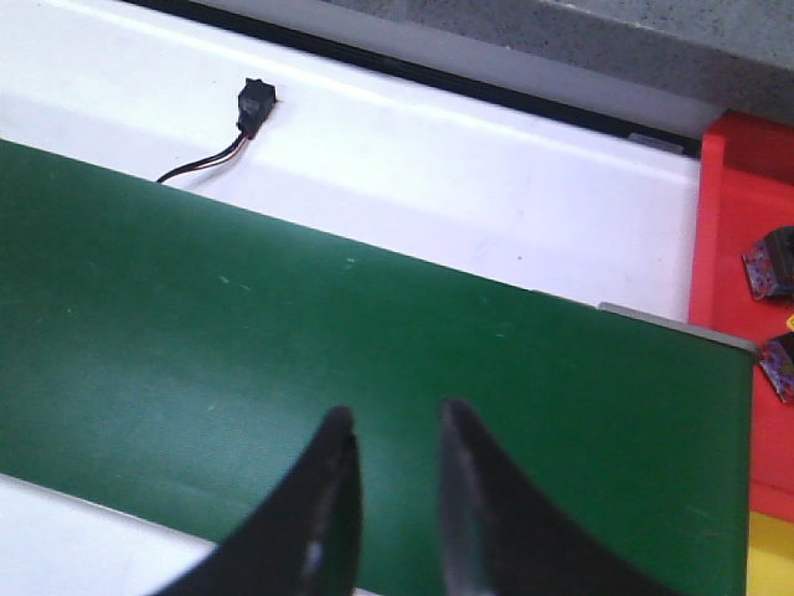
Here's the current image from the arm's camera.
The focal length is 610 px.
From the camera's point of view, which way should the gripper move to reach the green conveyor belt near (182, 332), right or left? Left
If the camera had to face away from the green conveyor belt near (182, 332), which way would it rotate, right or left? Right
